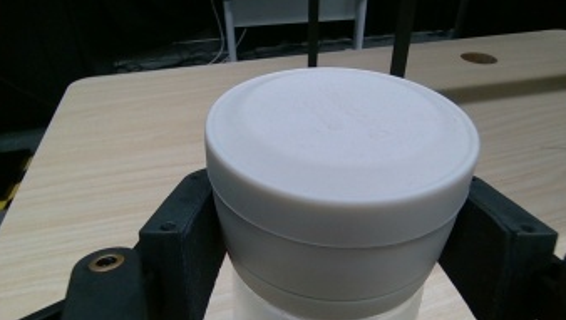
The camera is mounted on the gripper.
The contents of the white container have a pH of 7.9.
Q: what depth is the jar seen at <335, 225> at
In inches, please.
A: 2.4
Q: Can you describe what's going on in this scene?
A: A round white container sits between the two dark fingers of a gripper, above a light wood-look table. Behind the table the background is mostly dark, with a pale frame-like structure and a cable visible near the top.
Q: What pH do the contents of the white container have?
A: A pH of 7.9.
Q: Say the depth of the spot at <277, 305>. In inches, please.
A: 3.0
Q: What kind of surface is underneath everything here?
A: It is a light-coloured table with a wood-grain look.
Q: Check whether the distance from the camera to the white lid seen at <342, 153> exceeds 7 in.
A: no
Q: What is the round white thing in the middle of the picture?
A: It looks like a white container with a wide, round lid.
